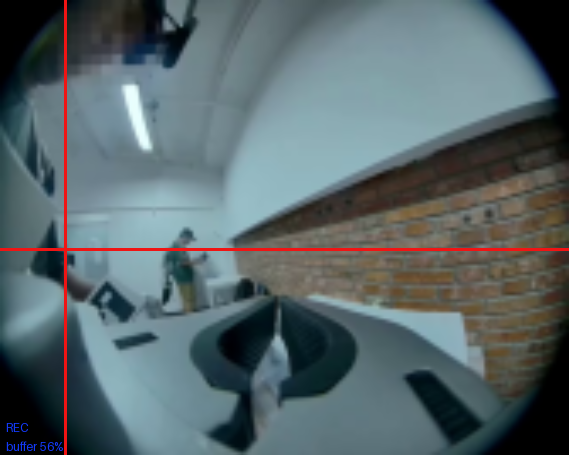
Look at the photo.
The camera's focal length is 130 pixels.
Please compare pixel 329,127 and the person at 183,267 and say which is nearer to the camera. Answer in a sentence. Checking pixel 329,127 against the person at 183,267, the one with less depth is pixel 329,127.
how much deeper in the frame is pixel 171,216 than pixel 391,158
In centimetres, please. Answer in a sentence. The difference in camera distance, pixel 171,216 minus pixel 391,158, is 181.4 centimetres.
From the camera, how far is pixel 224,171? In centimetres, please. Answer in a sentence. The depth at pixel 224,171 is 267.3 centimetres.
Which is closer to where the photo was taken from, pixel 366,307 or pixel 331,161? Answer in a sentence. Of pixel 366,307 and pixel 331,161, the one in front from the camera's view is pixel 366,307.
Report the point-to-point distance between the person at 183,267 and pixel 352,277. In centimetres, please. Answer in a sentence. In the real scene, the person at 183,267 and pixel 352,277 are separated by 211.3 centimetres, point to point.
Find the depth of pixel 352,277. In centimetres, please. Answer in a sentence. The estimated depth of pixel 352,277 from the camera is 58.0 centimetres.
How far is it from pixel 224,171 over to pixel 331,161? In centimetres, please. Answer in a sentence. Measured in 3D, the distance from pixel 224,171 to pixel 331,161 is 280.6 centimetres.
